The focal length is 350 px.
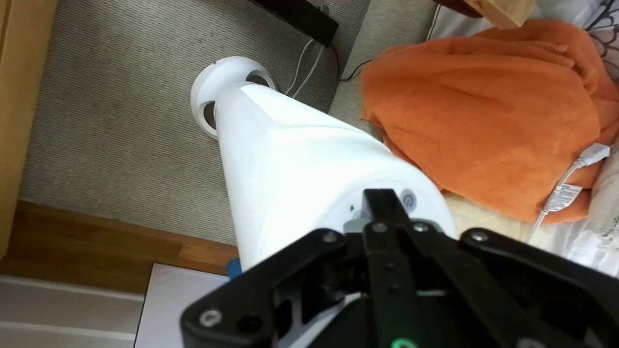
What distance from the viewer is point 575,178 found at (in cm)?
54.9

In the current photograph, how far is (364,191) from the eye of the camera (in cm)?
16.6

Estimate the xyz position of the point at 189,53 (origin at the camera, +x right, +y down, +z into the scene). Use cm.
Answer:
(-33.8, -33.9, 98.4)

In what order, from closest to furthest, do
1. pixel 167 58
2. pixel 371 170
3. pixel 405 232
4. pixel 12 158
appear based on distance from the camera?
1. pixel 405 232
2. pixel 371 170
3. pixel 12 158
4. pixel 167 58

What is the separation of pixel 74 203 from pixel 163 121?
1.120 feet

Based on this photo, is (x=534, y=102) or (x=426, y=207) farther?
(x=534, y=102)

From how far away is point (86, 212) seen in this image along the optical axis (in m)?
1.02

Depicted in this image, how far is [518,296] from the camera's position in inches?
4.26

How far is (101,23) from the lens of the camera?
0.91 m

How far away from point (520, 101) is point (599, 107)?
16.9 cm

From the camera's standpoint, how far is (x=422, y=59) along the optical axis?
57.9 centimetres

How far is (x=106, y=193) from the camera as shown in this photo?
1.02 meters

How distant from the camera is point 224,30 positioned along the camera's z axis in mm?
992

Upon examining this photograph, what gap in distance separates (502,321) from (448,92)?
522 millimetres

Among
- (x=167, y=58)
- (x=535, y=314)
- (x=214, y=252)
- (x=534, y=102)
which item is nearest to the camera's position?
(x=535, y=314)

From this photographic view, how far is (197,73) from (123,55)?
0.619ft

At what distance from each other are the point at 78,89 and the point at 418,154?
2.900 ft

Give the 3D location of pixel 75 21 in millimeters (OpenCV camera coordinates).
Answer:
(-589, -385, 888)

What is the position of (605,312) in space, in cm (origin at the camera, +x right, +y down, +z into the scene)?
(7.3, 3.4, 8.8)

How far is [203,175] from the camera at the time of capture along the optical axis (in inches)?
42.89

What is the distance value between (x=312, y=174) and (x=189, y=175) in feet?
3.15

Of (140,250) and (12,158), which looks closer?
(12,158)

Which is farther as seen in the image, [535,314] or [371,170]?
[371,170]
